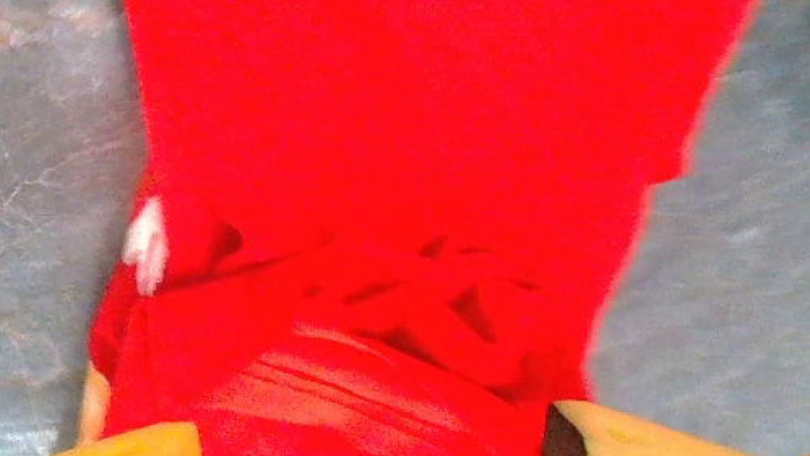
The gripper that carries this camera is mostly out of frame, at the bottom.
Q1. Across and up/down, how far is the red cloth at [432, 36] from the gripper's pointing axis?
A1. right: 0.8 inches; up: 1.1 inches

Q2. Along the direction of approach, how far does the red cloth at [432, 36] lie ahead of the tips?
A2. ~5.7 inches

